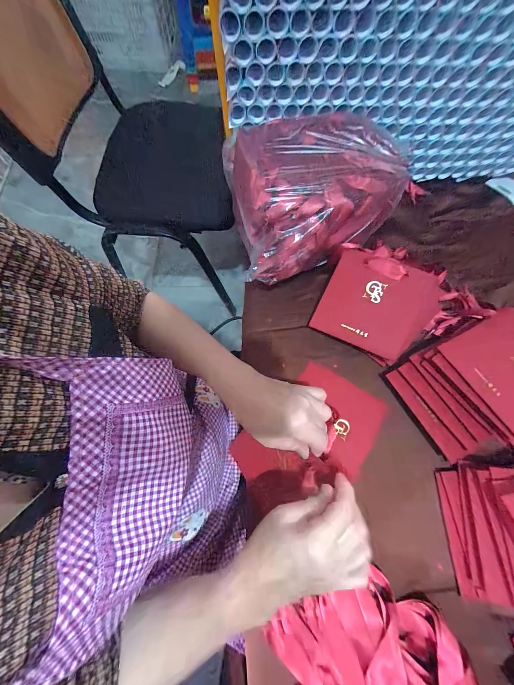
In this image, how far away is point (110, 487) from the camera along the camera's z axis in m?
0.213

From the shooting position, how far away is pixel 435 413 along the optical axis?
1.219 ft

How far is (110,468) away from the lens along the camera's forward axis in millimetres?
212

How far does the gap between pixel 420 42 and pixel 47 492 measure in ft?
2.233

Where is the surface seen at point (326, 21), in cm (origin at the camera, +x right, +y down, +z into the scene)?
(9.5, -44.0, 34.4)

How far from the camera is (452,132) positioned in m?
0.465

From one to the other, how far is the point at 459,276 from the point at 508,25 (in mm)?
342

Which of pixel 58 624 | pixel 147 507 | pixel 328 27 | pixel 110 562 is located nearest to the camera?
pixel 58 624

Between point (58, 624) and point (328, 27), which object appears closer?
point (58, 624)

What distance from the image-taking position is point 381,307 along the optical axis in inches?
15.48

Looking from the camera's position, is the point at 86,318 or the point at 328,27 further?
the point at 328,27

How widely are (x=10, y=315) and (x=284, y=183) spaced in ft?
1.147

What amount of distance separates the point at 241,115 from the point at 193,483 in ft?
1.955

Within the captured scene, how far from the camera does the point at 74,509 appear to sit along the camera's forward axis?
0.635ft

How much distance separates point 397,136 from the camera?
46.7 centimetres

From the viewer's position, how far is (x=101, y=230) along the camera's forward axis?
0.673 metres

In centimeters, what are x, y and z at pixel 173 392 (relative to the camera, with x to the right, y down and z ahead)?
(-9.1, 5.5, 27.6)

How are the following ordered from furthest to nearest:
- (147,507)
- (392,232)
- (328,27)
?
(392,232) → (328,27) → (147,507)

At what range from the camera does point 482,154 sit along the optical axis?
0.504 m

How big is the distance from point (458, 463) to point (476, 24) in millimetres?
612

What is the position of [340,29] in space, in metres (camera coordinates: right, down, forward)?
(0.113, -0.426, 0.343)

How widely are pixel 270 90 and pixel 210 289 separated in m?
0.709

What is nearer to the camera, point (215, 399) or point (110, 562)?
point (110, 562)
